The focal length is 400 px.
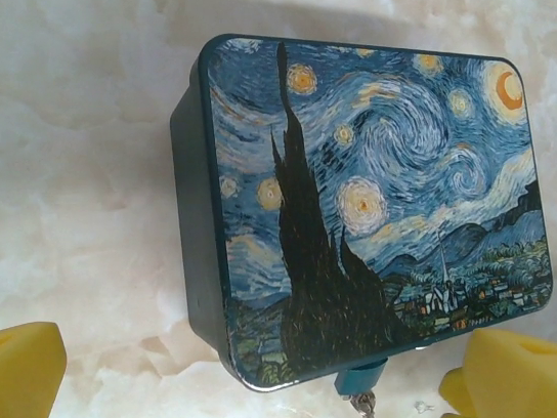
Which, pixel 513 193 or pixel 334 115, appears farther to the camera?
pixel 513 193

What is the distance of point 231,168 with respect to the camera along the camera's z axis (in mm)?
140

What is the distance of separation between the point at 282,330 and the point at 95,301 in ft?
0.318

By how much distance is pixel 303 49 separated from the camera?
15.6 centimetres

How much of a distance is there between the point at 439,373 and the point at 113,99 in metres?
0.260

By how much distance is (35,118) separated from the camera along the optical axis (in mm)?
181

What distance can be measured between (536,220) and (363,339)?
0.386 feet

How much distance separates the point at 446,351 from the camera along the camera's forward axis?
0.902 ft

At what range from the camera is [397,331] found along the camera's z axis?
165 mm

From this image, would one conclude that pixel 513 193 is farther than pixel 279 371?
Yes

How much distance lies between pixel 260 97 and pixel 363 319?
0.093 m

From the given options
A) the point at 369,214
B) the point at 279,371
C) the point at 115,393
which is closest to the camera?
the point at 279,371

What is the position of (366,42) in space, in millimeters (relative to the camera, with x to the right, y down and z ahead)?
(59, -112, 269)

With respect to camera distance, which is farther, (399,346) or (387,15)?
(387,15)

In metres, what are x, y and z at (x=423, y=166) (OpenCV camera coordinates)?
(0.063, -0.019, 0.178)

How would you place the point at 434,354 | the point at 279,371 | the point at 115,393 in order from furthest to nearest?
1. the point at 434,354
2. the point at 115,393
3. the point at 279,371

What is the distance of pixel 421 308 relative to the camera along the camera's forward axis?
171 millimetres

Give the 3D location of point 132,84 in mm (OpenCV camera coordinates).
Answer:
(-75, -64, 201)

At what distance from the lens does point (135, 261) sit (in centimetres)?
19.5

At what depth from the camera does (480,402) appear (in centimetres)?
9.2

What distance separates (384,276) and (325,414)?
0.114 m

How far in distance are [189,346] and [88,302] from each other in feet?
0.178

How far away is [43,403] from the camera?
0.283 feet
